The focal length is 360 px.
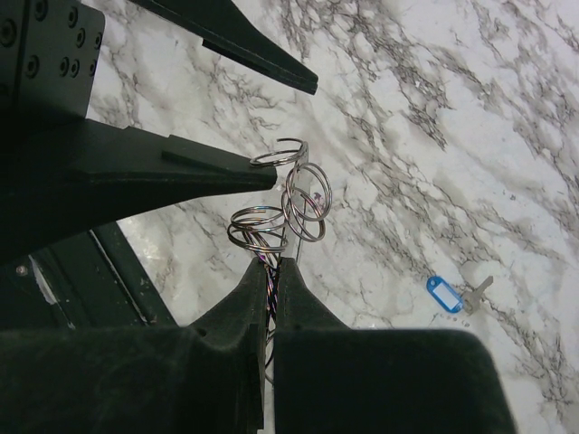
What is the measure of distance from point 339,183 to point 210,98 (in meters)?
0.19

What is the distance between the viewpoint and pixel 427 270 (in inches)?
16.31

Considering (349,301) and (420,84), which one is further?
(420,84)

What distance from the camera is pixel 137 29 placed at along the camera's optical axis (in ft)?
1.41

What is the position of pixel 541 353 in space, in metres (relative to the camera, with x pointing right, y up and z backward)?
(0.292, -0.157, -0.411)

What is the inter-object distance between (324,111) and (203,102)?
0.15m

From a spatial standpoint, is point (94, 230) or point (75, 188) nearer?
point (75, 188)

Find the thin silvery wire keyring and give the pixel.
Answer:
[305, 203]

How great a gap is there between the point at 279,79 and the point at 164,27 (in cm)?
39.2

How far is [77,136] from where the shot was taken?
113 mm

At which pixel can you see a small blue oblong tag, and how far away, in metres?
(442,294), 0.409 metres

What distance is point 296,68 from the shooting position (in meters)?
0.12

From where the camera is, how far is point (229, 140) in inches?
16.44

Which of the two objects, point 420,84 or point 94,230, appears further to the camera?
point 420,84

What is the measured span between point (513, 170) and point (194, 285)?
0.41 meters

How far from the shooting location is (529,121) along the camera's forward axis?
453mm

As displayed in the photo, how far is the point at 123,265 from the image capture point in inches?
15.41

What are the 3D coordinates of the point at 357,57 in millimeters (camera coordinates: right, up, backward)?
(83, 205, -446)

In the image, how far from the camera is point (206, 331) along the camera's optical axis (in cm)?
7.3
